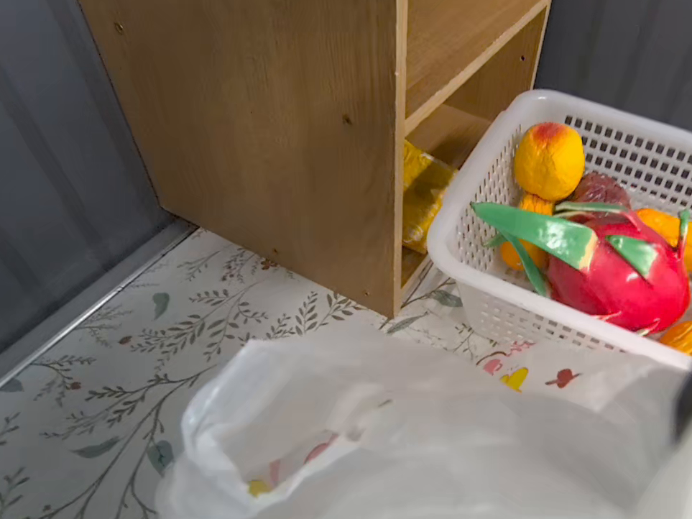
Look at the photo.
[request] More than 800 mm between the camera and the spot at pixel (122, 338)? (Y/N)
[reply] N
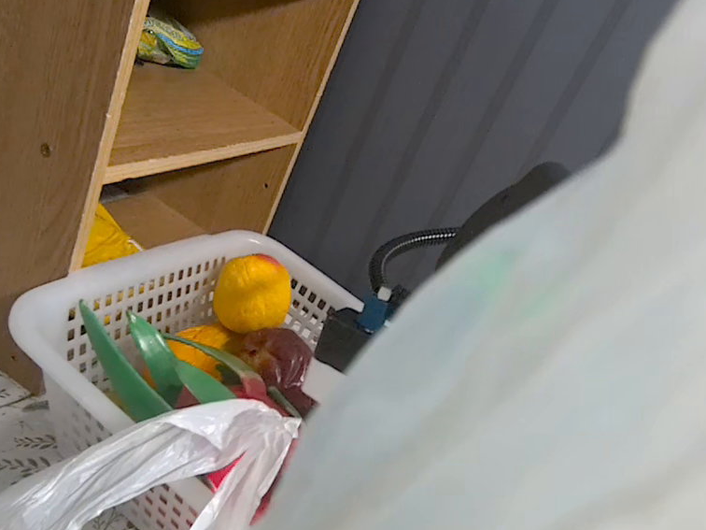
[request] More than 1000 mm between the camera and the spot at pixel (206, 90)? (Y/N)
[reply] N
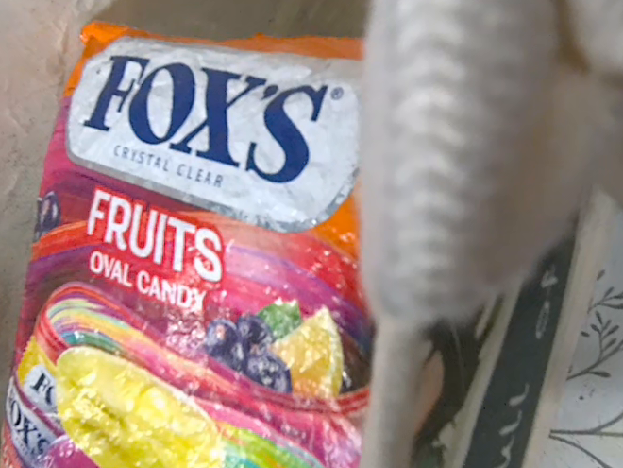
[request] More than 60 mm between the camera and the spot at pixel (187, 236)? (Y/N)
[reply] Y
